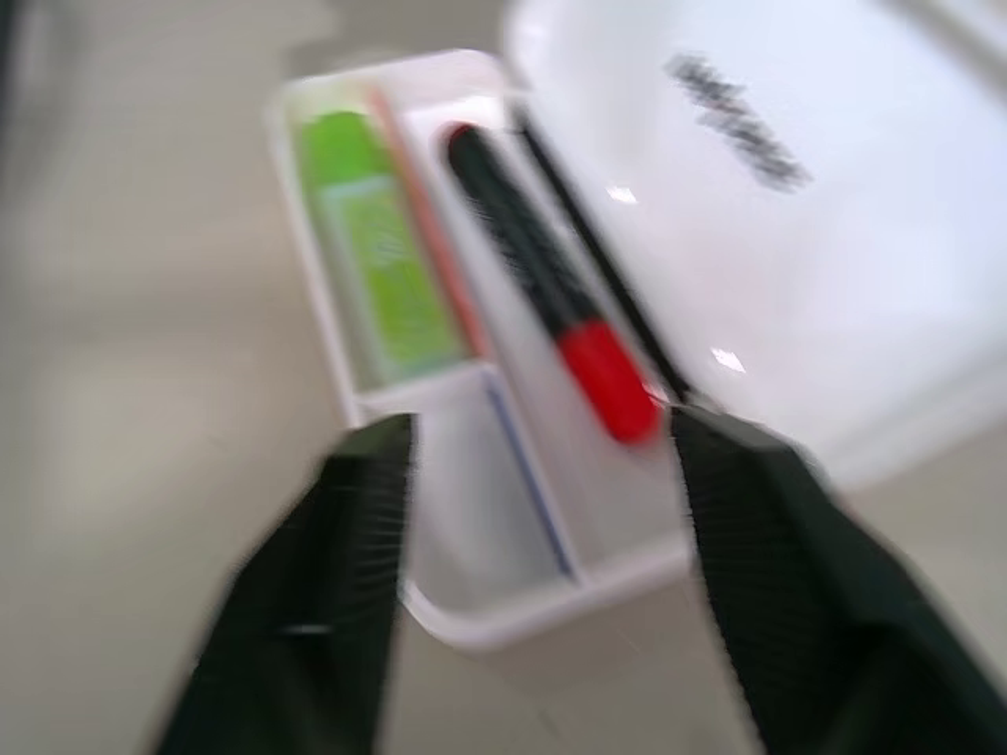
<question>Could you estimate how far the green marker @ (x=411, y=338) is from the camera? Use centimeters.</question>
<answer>Estimated at 17.2 centimeters.</answer>
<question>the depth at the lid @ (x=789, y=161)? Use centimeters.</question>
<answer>Approximately 15.1 centimeters.</answer>
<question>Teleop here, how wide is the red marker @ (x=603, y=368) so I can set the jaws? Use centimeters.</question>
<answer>Maybe 1.6 centimeters.</answer>
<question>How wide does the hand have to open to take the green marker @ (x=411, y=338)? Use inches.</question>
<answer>Just about 1.1 inches.</answer>
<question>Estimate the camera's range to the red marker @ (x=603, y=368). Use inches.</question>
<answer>Its depth is about 6.7 inches.</answer>
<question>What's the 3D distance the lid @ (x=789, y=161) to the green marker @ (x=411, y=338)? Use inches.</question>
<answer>4.2 inches</answer>
